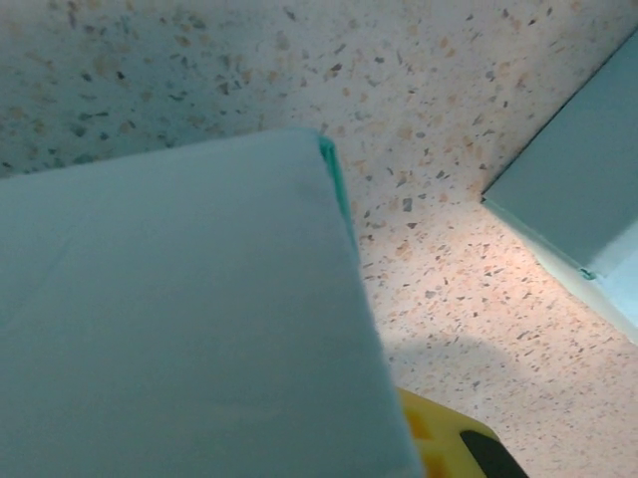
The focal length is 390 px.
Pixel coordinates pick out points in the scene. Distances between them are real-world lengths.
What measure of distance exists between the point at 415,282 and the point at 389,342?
2.8 cm

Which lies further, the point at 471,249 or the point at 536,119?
the point at 471,249

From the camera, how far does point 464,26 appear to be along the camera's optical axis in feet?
0.302

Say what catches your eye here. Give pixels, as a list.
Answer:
- paper box [179,328]

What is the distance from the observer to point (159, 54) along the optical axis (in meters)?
0.079

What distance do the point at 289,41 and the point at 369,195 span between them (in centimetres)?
4.5

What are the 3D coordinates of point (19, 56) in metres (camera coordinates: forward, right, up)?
(0.073, -0.057, 0.035)

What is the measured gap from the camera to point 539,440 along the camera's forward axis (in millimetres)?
239

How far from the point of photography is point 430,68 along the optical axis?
0.095 metres

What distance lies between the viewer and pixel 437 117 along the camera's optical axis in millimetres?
103

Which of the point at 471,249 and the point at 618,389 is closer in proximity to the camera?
the point at 471,249

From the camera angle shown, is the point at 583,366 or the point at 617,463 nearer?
the point at 583,366

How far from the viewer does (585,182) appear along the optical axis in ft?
0.315

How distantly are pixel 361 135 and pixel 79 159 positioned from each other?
0.217 feet

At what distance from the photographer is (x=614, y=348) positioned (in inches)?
7.88

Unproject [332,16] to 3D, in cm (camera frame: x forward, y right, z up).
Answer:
(8.4, 0.3, 4.9)

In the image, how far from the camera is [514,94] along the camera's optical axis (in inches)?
4.14

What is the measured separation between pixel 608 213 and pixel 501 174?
35 mm
